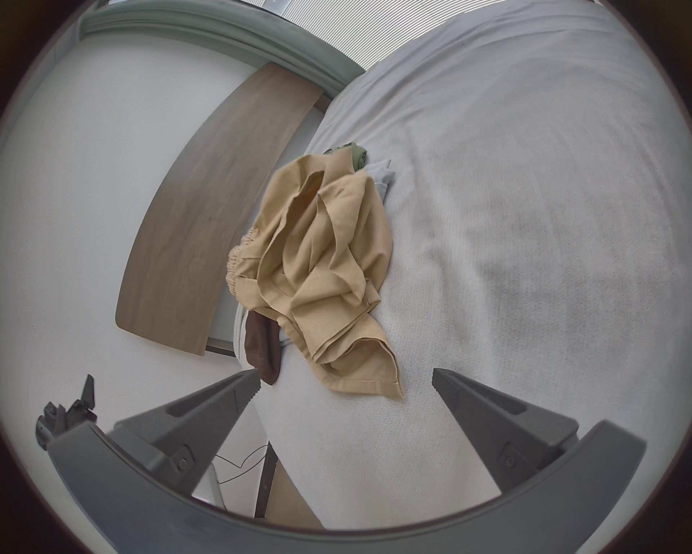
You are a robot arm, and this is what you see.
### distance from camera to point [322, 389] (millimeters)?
197 millimeters

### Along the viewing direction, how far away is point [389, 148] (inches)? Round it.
10 inches

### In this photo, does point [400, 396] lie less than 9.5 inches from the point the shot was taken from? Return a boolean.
true

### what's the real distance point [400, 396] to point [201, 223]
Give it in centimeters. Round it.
80 centimeters

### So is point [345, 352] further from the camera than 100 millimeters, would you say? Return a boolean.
true

